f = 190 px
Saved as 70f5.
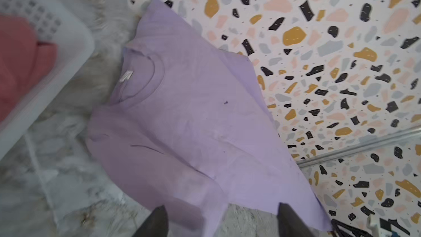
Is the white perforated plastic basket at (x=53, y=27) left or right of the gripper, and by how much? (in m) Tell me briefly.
Approximately 0.242 m to the left.
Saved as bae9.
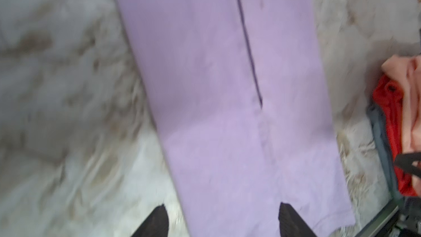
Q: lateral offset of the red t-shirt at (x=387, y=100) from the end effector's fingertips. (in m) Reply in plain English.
Roughly 0.270 m to the right for the red t-shirt at (x=387, y=100).
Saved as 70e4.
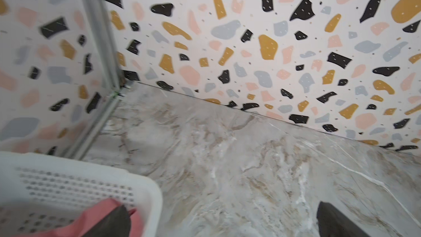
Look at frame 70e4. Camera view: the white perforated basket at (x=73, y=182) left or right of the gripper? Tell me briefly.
Left, as far as I can tell.
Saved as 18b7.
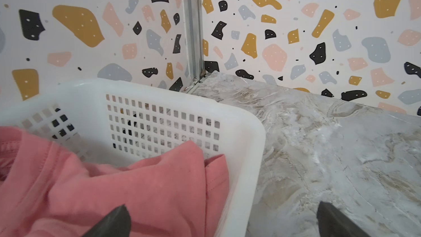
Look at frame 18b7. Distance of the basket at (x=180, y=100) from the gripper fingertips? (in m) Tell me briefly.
0.143 m away.
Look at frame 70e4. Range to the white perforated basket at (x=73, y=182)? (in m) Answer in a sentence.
It's about 0.281 m away.
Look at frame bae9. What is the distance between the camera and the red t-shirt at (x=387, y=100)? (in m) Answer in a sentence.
It's 0.308 m away.
